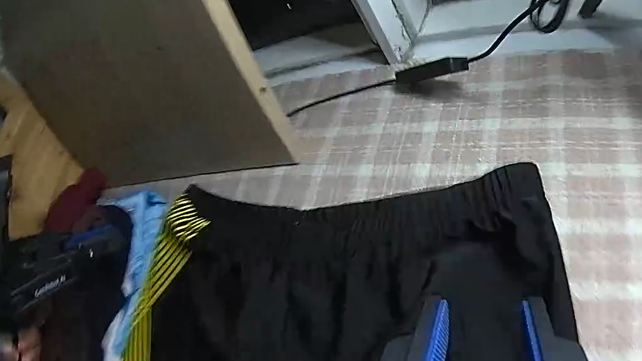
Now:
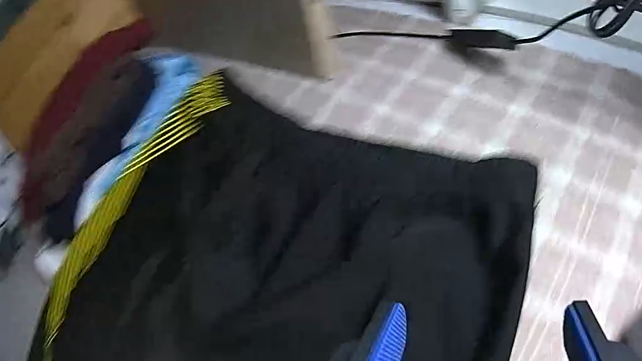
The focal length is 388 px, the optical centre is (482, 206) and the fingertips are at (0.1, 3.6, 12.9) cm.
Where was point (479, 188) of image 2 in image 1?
[492, 201]
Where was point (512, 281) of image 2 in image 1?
[551, 276]
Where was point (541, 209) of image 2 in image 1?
[553, 205]
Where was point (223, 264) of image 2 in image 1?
out of view
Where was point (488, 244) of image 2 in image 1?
[519, 249]
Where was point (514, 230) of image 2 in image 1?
[539, 229]
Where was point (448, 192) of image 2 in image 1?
[464, 218]
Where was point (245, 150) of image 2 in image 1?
[253, 261]
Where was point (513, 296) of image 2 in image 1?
[556, 290]
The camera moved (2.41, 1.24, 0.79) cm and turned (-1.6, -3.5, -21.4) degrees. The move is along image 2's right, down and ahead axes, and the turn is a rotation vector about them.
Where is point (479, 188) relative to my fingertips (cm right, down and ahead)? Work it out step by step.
In image 1: (492, 201)
Lens distortion: small
With the camera's turn undone = (492, 201) rotated by (1.6, 3.5, 21.4) degrees = (518, 199)
Parallax in x = 518 − 479 = 39 px
Pixels from centre = 518 − 482 = 36 px
Depth = (focal length × move right − pixels from centre × move ahead) / parallax = (388 × 2.41 − 36 × 0.79) / 39 = (935.08 − 28.44) / 39 = 906.64 / 39 = 23.2 cm
Right of the camera = (x − centre x) × depth / focal length = (479 − 482) × 23.2 / 388 = -0.2 cm
Down from the camera = (y − centre y) × depth / focal length = (188 − 206) × 23.2 / 388 = -1.1 cm
Offset = (right, down, depth) − fingertips = (-0.2, -1.1, 23.2) − (0.1, 3.6, 12.9) = (-0.3, -4.7, 10.3) cm
Between the fingers? no
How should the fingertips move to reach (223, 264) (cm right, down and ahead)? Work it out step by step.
In image 1: out of view, so can't triangulate
Depth ≈ 21.5 cm
Right of the camera ≈ -17.3 cm
Down from the camera ≈ 3.9 cm
Offset = (right, down, depth) − fingertips = (-17.3, 3.9, 21.5) − (0.1, 3.6, 12.9) = (-17.4, 0.3, 8.6) cm
Between the fingers? no
